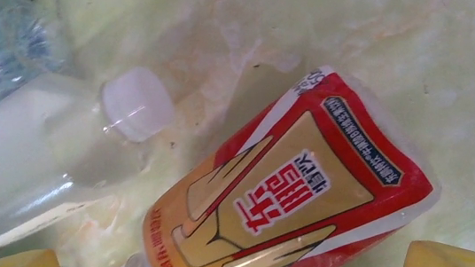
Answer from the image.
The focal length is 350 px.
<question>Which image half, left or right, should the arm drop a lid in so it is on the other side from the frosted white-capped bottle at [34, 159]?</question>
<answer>right</answer>
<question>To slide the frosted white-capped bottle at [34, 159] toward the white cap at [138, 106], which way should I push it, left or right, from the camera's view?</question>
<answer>right</answer>
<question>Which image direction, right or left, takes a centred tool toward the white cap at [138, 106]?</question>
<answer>left</answer>
